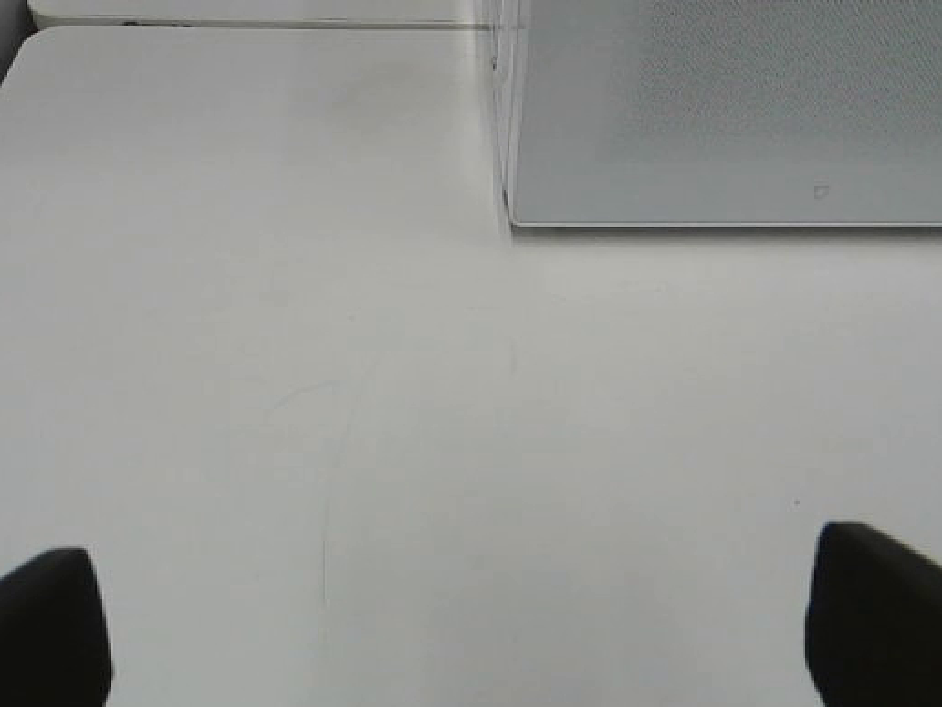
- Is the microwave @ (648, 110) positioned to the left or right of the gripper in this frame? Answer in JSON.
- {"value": "right"}
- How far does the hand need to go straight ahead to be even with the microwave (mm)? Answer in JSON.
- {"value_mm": 391}
